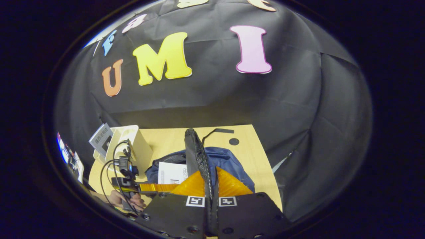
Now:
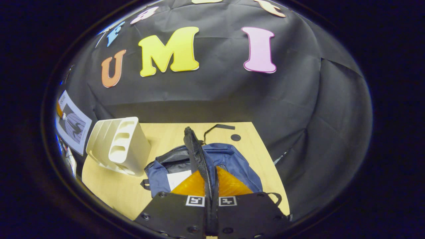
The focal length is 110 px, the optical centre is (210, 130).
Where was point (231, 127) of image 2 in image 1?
[230, 131]
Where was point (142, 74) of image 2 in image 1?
[140, 83]
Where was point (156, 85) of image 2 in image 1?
[155, 93]
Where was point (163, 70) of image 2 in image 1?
[159, 78]
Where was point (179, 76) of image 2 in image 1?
[174, 83]
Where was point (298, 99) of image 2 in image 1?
[299, 99]
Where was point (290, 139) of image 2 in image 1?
[293, 140]
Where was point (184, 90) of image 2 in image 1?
[181, 96]
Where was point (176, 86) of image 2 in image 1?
[173, 93]
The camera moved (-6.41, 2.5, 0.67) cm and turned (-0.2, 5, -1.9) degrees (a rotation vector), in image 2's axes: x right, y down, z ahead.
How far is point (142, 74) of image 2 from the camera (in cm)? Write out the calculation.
Same point in image 1: (140, 83)
Lens distortion: too large to triangulate
Estimated depth: about 47.7 cm
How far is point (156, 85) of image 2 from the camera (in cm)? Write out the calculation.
Same point in image 1: (155, 93)
Lens distortion: too large to triangulate
Estimated depth: about 52.0 cm
